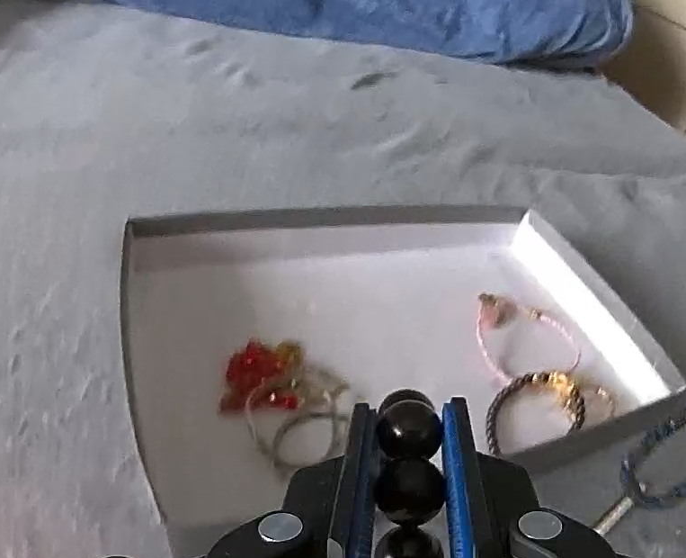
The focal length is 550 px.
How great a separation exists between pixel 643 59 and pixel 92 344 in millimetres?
1864

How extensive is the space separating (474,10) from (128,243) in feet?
2.904

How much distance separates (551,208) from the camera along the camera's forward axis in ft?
1.672

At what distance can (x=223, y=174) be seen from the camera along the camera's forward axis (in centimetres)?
43.8

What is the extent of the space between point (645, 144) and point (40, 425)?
87.5 cm

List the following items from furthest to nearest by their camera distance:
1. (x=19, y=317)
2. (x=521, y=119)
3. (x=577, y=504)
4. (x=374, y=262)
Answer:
(x=521, y=119) → (x=374, y=262) → (x=19, y=317) → (x=577, y=504)

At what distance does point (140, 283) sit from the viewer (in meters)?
0.313

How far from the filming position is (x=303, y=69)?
0.668 meters

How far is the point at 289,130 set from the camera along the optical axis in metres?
0.526

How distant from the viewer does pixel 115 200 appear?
38.0 centimetres

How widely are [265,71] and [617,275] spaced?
0.462 meters

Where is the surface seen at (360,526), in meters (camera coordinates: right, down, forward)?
(0.002, 0.038, 0.080)

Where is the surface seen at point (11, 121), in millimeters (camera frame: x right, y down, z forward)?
(-318, -147, 442)

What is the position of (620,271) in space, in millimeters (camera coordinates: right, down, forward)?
(241, -7, 440)

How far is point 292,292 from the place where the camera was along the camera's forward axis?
33.6 centimetres

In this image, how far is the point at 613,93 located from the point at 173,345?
3.393 feet

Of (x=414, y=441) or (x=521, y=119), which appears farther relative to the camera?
(x=521, y=119)

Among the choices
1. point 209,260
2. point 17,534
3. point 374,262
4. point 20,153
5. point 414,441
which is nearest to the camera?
point 414,441

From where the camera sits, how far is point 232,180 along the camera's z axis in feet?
1.423

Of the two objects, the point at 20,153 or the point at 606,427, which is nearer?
the point at 606,427

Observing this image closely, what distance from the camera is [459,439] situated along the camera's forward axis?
0.100 meters

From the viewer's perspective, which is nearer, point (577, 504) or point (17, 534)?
point (17, 534)

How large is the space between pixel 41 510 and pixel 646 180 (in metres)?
0.722
